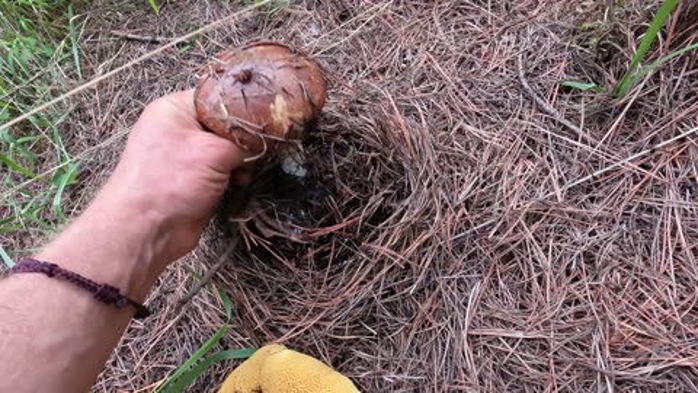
1. Which is nearest the camera out of the beaded bracelet and the green grass blade located at (74, 40)?
beaded bracelet
2. how far away is the twig located at (548, 106) from the camera in this shot
Report lengths in cm. Digits only.
61.2
3. How distant is the twig located at (548, 106) from the beaded bracelet located at (82, 283), in cm? Digits only.
33.0
4. Where along the depth axis is pixel (317, 15), counting from the camera, in cm? Digits only.
72.8
5. Now determine: pixel (44, 60) or pixel (671, 83), which is farther from the camera?
pixel (44, 60)
6. Find the distance between pixel (461, 153) and the camera. Report lengths in cm. Digits only.
61.5
